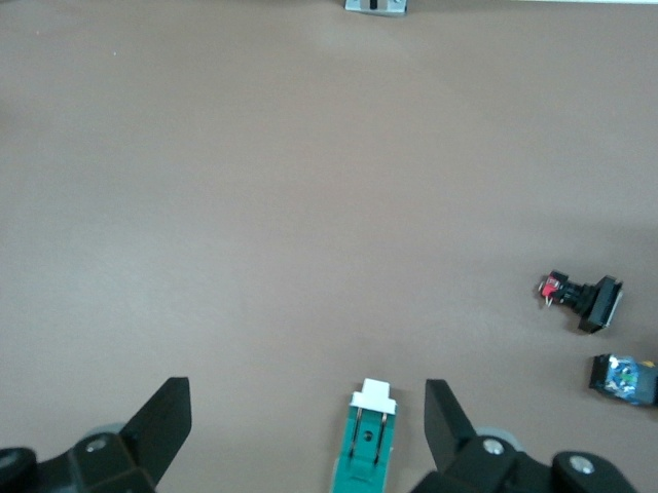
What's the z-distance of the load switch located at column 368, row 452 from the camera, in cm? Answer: Its depth is about 33.9 centimetres.
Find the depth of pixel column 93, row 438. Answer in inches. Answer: Estimated at 4.3 inches.
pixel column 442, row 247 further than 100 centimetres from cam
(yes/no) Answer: No
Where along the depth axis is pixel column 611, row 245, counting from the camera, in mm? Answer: It's about 420 millimetres away.
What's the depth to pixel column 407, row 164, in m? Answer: Approximately 0.469 metres.
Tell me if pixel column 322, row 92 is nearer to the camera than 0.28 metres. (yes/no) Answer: No
